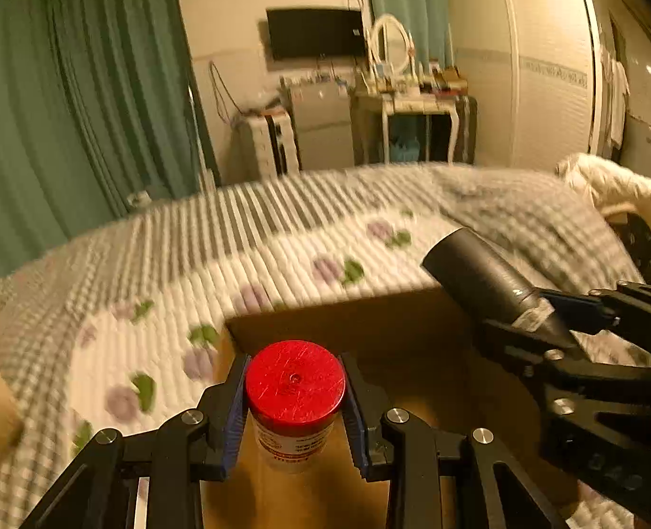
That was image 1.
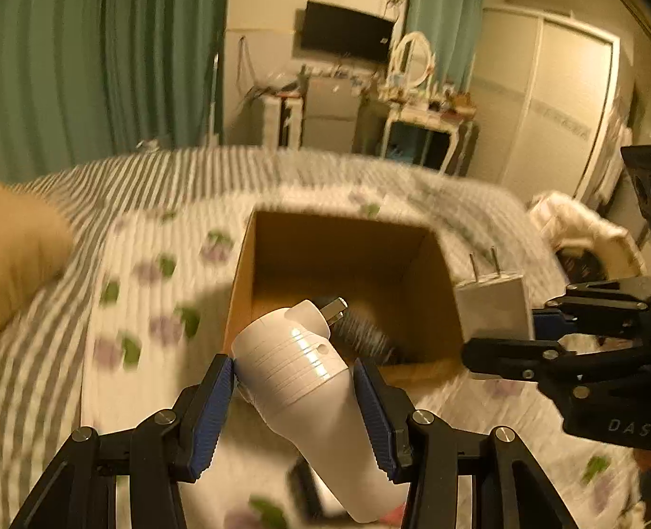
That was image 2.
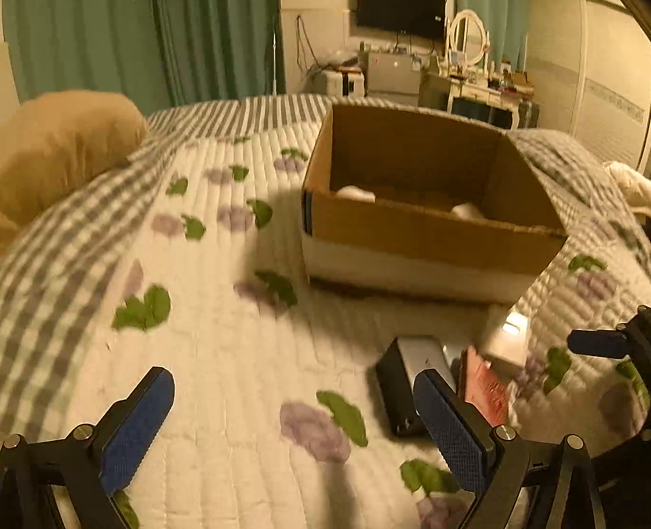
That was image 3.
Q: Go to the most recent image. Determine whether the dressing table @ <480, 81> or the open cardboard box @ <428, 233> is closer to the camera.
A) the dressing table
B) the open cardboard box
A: B) the open cardboard box
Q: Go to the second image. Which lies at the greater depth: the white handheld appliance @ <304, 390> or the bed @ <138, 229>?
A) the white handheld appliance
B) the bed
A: B) the bed
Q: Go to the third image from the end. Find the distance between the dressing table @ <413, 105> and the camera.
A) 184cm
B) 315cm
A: A) 184cm
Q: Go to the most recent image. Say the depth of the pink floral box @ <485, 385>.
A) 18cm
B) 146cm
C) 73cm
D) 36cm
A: A) 18cm
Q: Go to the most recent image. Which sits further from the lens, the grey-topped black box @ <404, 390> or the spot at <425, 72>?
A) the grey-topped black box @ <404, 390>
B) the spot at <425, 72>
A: B) the spot at <425, 72>
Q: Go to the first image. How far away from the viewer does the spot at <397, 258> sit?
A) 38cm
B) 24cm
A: A) 38cm
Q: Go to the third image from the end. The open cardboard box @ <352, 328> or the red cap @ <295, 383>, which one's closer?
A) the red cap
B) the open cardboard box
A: A) the red cap
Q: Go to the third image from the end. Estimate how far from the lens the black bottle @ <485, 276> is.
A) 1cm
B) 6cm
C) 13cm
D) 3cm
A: C) 13cm
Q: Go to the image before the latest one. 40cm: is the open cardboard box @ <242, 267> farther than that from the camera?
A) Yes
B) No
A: B) No
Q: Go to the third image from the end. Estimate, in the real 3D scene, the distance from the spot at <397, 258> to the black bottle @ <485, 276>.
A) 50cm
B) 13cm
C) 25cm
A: C) 25cm
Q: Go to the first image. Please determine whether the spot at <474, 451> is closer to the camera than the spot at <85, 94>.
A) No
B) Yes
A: B) Yes
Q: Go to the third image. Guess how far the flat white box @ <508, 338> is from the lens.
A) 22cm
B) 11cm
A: A) 22cm
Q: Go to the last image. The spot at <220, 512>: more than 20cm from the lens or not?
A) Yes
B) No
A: B) No
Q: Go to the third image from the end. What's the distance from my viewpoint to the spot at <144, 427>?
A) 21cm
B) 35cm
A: A) 21cm
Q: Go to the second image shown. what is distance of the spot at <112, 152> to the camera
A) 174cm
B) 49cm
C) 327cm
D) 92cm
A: A) 174cm
